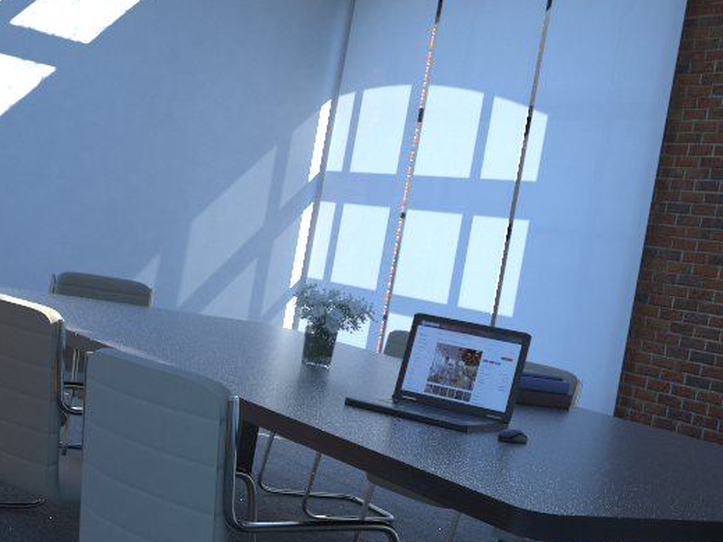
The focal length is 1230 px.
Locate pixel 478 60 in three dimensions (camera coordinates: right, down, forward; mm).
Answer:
(807, -1442, 8449)

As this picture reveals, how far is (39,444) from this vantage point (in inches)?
146

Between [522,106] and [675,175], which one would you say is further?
[522,106]

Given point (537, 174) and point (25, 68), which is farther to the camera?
point (25, 68)

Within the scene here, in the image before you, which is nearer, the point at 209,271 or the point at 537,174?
the point at 537,174

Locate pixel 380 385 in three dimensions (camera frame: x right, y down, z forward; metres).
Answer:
(0.07, 0.39, 4.22)

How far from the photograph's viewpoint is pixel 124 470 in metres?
2.66

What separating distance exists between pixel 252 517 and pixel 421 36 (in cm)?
641

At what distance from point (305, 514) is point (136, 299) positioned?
5.42ft

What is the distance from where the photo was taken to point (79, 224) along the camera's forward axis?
30.0ft

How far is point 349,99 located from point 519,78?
85.0 inches

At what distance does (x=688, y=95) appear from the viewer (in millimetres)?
6801

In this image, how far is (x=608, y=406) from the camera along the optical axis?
686 centimetres

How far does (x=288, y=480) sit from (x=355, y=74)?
13.6 ft

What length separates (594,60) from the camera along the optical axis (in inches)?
292

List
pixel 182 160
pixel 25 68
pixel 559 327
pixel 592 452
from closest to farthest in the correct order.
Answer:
pixel 592 452, pixel 559 327, pixel 25 68, pixel 182 160

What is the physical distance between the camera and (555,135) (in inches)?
300

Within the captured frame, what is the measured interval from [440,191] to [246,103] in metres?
1.97

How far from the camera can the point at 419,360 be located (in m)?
3.67

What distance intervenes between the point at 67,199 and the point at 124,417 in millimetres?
6683

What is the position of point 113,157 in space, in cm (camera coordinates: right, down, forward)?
(-180, -82, 924)

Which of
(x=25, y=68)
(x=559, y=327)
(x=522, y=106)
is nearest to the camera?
(x=559, y=327)

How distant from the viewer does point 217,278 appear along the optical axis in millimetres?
9742
